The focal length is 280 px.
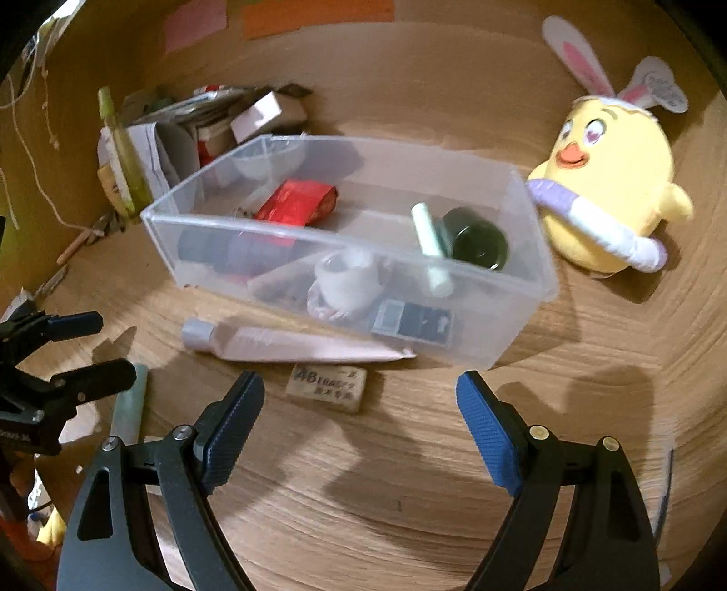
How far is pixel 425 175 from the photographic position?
0.234m

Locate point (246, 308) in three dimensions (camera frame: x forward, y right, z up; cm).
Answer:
(19.6, -8.3, -0.5)

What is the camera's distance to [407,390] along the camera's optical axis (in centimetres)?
15.2

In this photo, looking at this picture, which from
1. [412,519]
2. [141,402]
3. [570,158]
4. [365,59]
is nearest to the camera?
[412,519]

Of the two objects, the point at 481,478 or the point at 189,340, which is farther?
the point at 189,340

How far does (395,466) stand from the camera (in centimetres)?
12.3

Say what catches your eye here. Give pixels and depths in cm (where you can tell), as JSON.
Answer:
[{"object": "dark green bottle", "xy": [477, 238], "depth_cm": 16.7}, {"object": "clear plastic bin", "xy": [155, 217]}, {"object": "red packet", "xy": [298, 204], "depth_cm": 24.2}, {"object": "small eraser", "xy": [327, 386], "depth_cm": 14.5}, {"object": "light blue case", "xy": [130, 404], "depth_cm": 12.5}, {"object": "pink tube", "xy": [291, 343], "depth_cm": 16.0}]

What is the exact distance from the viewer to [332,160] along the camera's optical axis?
0.251m

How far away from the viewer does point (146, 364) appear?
0.504ft

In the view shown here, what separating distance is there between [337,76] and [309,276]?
11.71 inches

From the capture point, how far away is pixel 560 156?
0.182 m

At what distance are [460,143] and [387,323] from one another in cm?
27.2

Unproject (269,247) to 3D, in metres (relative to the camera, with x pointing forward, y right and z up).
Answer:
(0.140, -0.047, 0.028)

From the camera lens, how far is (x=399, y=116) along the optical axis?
0.293 m

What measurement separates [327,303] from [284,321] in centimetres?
4.3

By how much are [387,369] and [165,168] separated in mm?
330

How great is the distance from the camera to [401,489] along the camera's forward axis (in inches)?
4.50

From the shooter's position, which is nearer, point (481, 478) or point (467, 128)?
point (481, 478)
